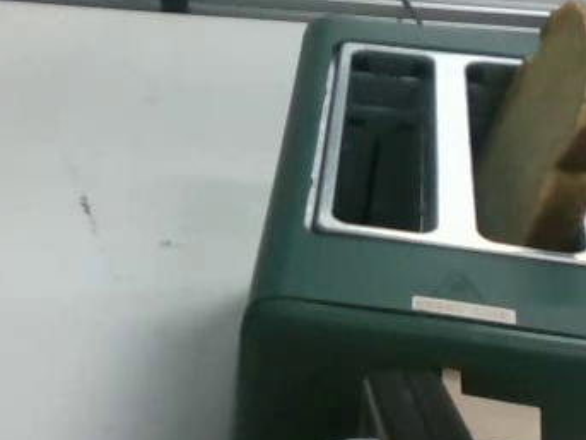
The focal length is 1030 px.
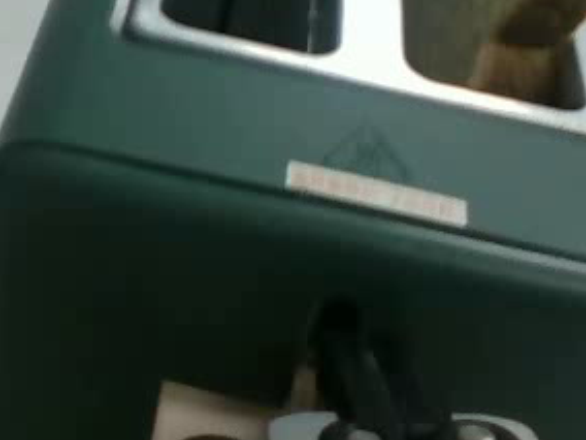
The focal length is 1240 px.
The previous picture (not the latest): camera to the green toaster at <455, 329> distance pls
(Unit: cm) 30.4 centimetres.
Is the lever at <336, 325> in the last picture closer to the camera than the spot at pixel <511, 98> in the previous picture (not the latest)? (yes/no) Yes.
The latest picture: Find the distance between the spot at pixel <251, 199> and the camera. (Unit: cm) 20.2 centimetres.
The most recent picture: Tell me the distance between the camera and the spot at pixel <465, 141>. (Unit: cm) 22.5 centimetres.
